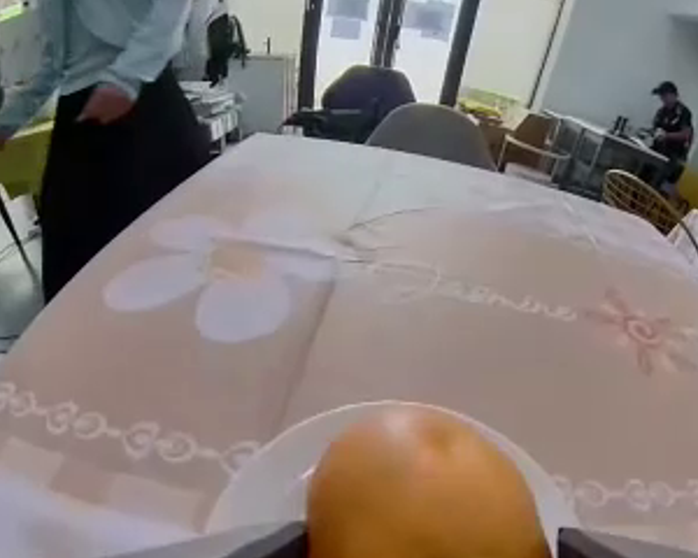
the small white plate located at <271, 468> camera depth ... 130 mm
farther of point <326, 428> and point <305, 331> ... Point <305, 331>
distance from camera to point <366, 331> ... 212 mm
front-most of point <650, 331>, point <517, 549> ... Point <517, 549>
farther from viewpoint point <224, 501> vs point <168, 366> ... Point <168, 366>
